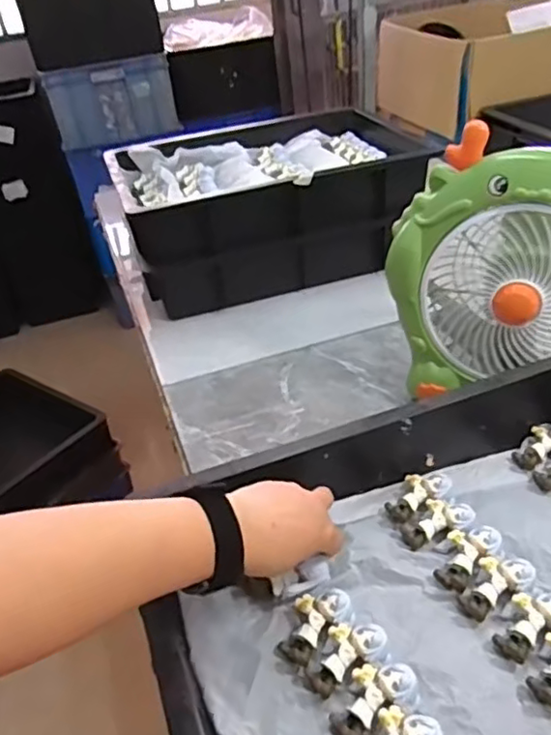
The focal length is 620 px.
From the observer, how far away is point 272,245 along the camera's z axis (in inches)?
34.46

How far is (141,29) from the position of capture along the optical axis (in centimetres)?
209.3

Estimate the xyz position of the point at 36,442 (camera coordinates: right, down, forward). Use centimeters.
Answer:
(-79.1, 24.9, 207.4)

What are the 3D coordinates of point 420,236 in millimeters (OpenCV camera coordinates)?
(140, -125, 602)

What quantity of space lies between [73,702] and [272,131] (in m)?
1.480

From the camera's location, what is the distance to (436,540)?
0.522 metres

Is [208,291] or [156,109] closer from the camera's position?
[208,291]

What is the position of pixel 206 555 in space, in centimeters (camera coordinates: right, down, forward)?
(-4.0, 11.0, 36.2)

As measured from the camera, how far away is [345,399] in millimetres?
717

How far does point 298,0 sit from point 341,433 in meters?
1.901

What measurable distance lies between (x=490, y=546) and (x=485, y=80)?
97.2cm

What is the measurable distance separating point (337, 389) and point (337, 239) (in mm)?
265

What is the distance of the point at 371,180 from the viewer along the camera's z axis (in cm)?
85.5

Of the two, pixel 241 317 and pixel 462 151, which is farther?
pixel 241 317

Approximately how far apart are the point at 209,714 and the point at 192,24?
2.565m

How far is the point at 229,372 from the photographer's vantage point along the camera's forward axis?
30.73 inches

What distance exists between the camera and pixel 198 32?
2383 mm

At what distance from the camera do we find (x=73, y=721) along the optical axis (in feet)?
5.260

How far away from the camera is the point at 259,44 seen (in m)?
2.295

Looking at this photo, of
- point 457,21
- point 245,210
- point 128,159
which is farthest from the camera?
point 457,21

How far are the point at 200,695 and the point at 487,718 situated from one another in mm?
191

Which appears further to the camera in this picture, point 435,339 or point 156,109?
point 156,109

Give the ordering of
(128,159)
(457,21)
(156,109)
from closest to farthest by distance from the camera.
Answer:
(128,159), (457,21), (156,109)
